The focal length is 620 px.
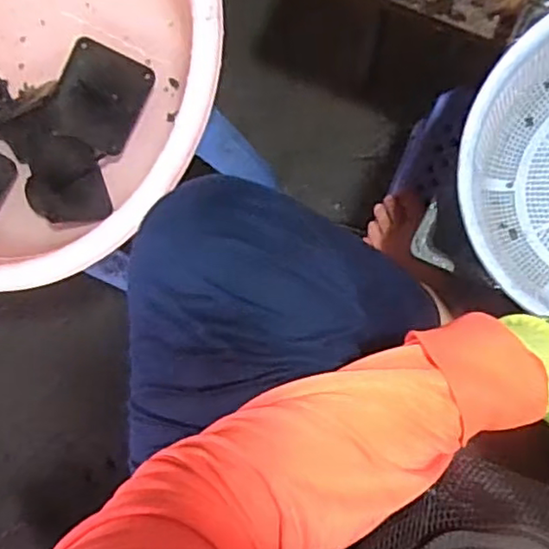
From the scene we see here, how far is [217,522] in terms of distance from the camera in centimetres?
29.4

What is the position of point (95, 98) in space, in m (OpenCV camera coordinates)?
(-0.182, -0.170, 0.650)

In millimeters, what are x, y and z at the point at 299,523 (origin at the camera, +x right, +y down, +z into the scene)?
(13, 137, 319)

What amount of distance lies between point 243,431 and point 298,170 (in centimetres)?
80.2

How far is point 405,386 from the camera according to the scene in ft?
1.145

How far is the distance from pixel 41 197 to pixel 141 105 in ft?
0.461

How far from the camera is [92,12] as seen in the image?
69.5 centimetres

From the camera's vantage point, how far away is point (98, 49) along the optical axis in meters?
0.648

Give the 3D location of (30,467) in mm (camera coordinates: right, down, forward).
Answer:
(-464, 371, 1116)

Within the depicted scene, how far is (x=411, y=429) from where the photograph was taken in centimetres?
34.5

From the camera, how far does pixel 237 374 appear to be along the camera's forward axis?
1.269 ft

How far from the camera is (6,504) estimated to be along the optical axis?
1095mm

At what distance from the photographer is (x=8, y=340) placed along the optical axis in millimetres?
1115

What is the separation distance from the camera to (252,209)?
442 mm

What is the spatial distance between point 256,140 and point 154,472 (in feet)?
2.587

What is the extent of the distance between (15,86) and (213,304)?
0.432 m
